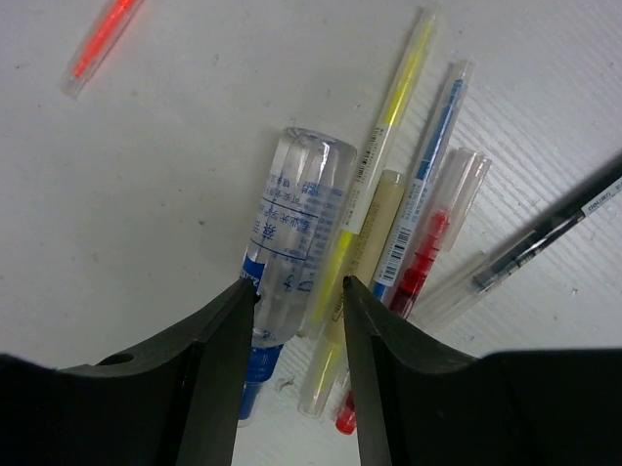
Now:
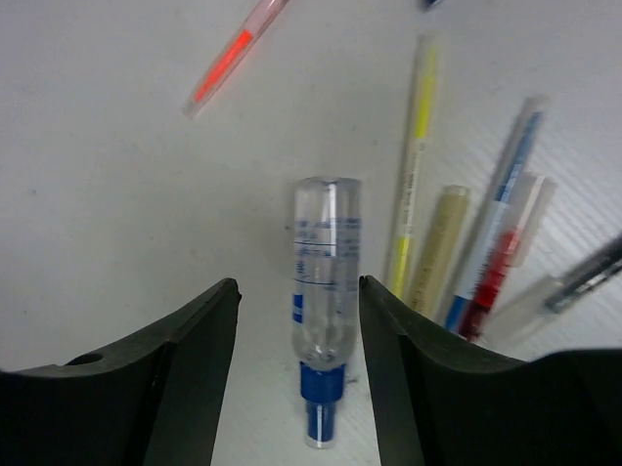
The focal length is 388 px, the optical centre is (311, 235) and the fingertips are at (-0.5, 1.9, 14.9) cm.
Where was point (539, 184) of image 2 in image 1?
[471, 161]
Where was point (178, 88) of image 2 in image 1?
[50, 62]
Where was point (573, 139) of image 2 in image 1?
[503, 109]
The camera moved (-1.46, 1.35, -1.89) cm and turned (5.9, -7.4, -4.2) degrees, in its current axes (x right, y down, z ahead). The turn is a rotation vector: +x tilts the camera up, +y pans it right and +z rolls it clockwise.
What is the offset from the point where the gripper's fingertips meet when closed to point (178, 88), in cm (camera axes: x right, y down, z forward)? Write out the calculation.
Match in image 1: (50, 62)
Lens distortion: small
With the camera's turn undone = (50, 62) rotated by (-5.9, 7.4, 4.2) degrees = (136, 103)
Shift in x = 136 − 178 = -42 px
Pixels from centre = 136 − 311 = -175 px
Depth = (focal length × move right − pixels from centre × move ahead) ÷ shift = (388 × (-1.46) − (-175) × (-1.89)) ÷ (-42) = (-566.48 − 330.75) ÷ (-42) = -897.23 ÷ (-42) = 21.4 cm
Right of the camera = (x − centre x) × depth ÷ focal length = (178 − 311) × 21.4 ÷ 388 = -7.3 cm
Down from the camera = (y − centre y) × depth ÷ focal length = (88 − 235) × 21.4 ÷ 388 = -8.1 cm
From the fingertips = (right, down, depth) − fingertips = (-7.3, -8.1, 21.4) − (-0.5, 1.9, 14.9) = (-6.8, -10.0, 6.5) cm
Would closing now pinch that exact spot? no
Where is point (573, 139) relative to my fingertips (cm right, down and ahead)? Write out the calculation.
Match in image 1: (503, 109)
Lens distortion: small
With the camera's turn undone = (503, 109) rotated by (-5.9, 7.4, 4.2) degrees = (572, 161)
Shift in y = 161 − 139 = 22 px
Pixels from centre = 161 − 235 = -74 px
Depth = (focal length × move down − pixels from centre × move ahead) ÷ shift = (388 × 1.35 − (-74) × (-1.89)) ÷ 22 = (523.8 − 139.86) ÷ 22 = 383.94 ÷ 22 = 17.5 cm
Right of the camera ≈ 12.0 cm
Down from the camera ≈ -4.4 cm
From the fingertips = (right, down, depth) − fingertips = (12.0, -4.4, 17.5) − (-0.5, 1.9, 14.9) = (12.5, -6.3, 2.6) cm
Would closing now pinch that exact spot? no
